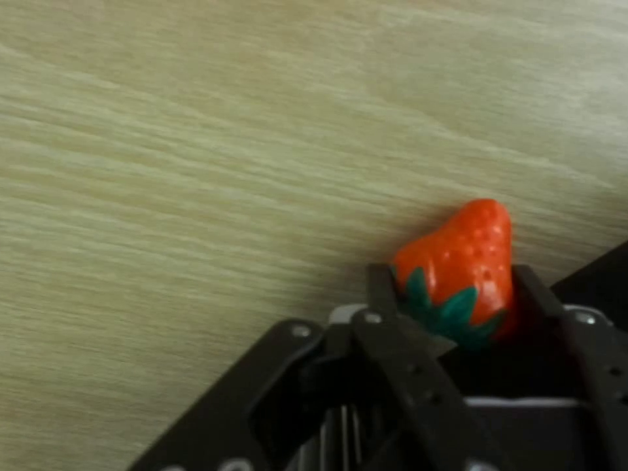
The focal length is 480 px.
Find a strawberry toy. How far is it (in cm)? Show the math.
Location: (470, 251)
Opposite edges: (444, 224), (484, 345)
Span in pixels = √((484 − 444)² + (345 − 224)²) = 127 px
Real span ≈ 4.1 cm
Depth = focal length × real span ÷ span in pixels = 480 × 4.1 ÷ 127 = 15.5 cm
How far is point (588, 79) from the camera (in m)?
0.17
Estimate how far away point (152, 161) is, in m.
0.17
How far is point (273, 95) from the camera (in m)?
0.17
